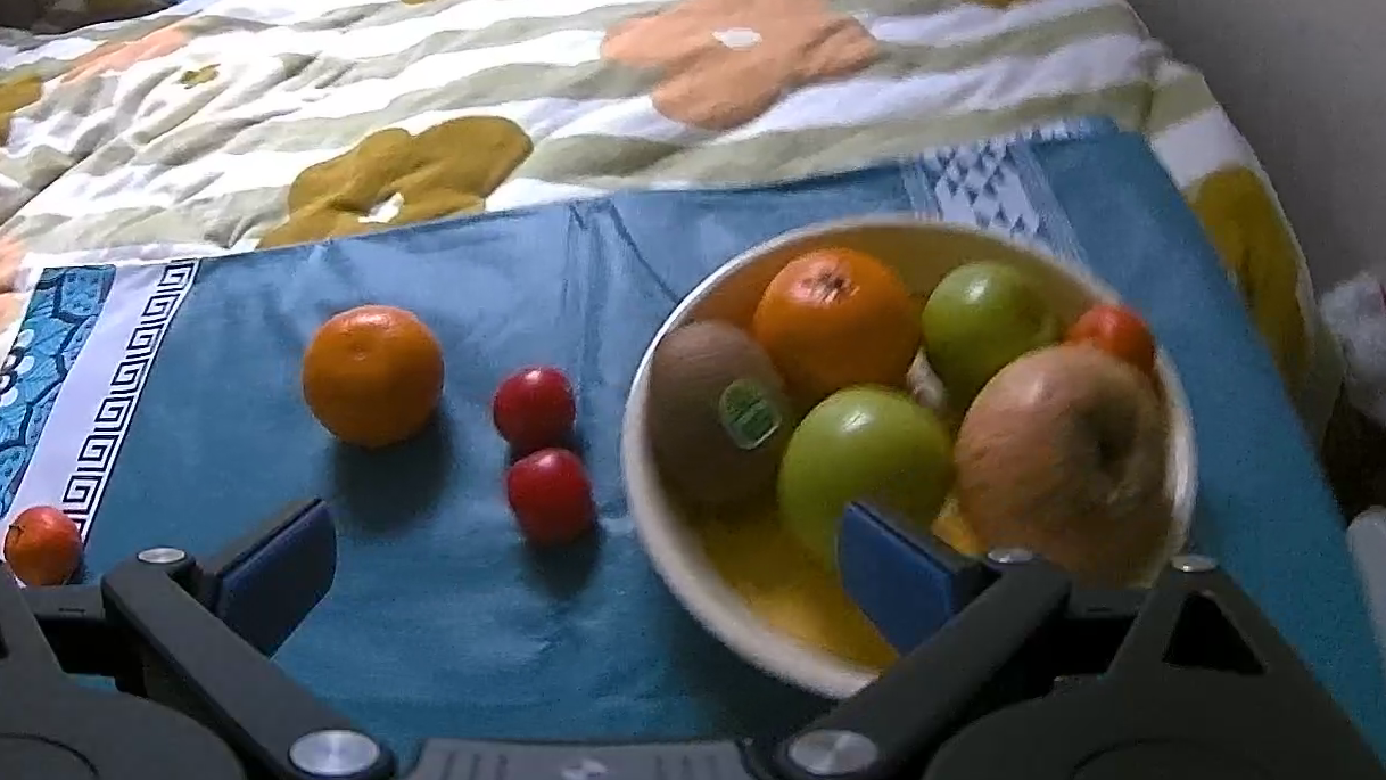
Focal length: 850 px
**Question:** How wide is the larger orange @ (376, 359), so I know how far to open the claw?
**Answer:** approx. 5.7 cm

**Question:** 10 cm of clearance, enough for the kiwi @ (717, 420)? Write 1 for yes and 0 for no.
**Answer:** 1

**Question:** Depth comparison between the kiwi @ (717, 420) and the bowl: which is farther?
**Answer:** the kiwi

